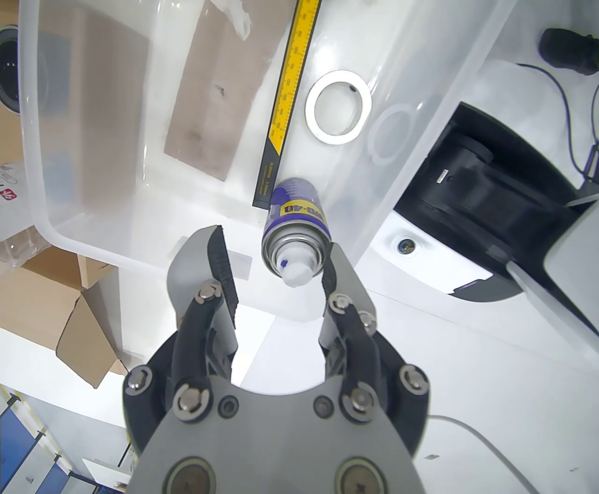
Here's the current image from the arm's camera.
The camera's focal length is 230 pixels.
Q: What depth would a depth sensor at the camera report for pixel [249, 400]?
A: around 60 mm
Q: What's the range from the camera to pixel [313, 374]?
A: around 1143 mm
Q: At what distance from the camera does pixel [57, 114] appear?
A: around 110 mm
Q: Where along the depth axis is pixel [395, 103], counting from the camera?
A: around 162 mm
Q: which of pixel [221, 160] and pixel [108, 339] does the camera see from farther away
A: pixel [108, 339]
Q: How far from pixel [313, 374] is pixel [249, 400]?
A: around 1251 mm
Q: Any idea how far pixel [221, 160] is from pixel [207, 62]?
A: around 72 mm
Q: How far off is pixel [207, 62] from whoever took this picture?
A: around 163 mm
